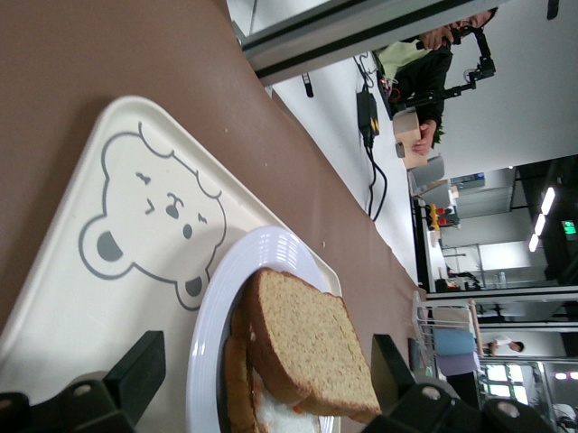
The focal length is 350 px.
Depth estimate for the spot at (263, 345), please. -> 227 millimetres
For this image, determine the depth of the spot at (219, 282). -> 219 millimetres
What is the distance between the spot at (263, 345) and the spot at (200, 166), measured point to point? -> 140 millimetres
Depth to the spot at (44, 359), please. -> 154 millimetres
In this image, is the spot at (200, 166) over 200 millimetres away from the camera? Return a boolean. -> True
